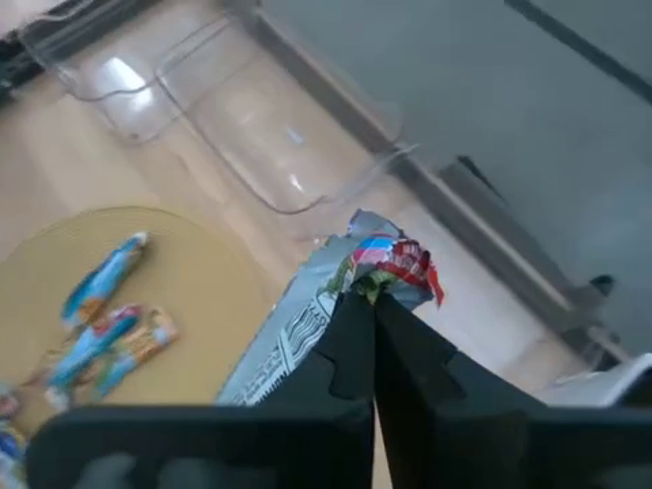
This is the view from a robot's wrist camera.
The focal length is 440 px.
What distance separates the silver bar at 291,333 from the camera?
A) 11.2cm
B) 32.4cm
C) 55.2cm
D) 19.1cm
A)

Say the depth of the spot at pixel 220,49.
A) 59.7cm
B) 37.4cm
A)

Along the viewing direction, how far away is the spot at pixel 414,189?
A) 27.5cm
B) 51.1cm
B)

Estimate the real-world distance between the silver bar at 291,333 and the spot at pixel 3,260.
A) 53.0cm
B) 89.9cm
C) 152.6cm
A)

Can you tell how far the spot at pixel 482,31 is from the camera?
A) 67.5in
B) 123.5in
A)

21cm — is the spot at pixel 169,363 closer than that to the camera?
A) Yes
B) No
B)

